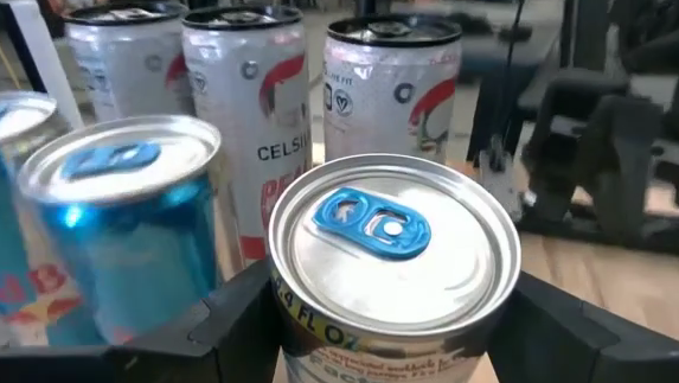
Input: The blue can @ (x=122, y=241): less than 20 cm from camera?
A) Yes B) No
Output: A
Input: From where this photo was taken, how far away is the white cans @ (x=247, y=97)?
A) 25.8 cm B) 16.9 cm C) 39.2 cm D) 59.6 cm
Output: B
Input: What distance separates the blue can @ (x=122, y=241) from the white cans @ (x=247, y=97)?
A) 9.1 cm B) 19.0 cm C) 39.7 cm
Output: A
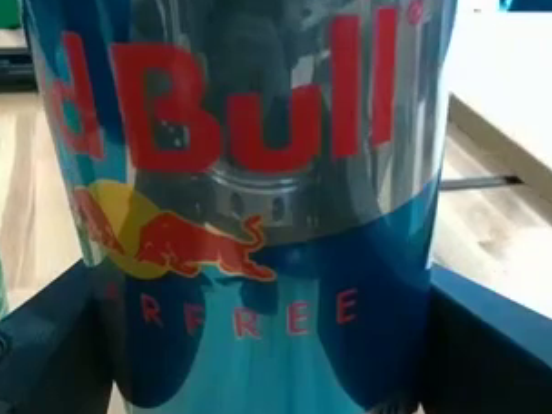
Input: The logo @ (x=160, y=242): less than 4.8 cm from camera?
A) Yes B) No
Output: B
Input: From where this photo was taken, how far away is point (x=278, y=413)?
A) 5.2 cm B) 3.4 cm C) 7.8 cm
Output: C
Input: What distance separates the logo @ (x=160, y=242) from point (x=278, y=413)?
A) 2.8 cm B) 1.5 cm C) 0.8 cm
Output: A
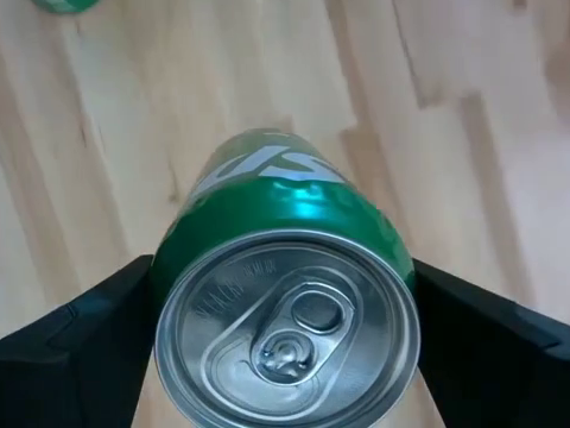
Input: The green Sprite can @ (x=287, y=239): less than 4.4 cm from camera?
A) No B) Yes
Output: A
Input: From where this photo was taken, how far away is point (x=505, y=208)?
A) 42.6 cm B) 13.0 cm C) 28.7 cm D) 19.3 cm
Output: C
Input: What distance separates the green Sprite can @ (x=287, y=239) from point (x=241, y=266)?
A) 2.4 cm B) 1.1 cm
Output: B
